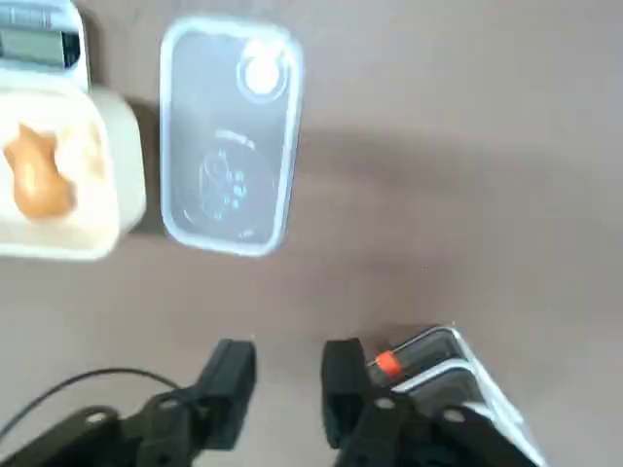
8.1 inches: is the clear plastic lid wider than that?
no
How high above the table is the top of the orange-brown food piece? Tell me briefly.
Its top is 2.2 inches up.
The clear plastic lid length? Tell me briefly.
7.6 inches, roughly.
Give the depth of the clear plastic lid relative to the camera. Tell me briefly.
11.9 inches from the camera.
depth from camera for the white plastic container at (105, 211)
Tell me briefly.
Approximately 11.7 inches.
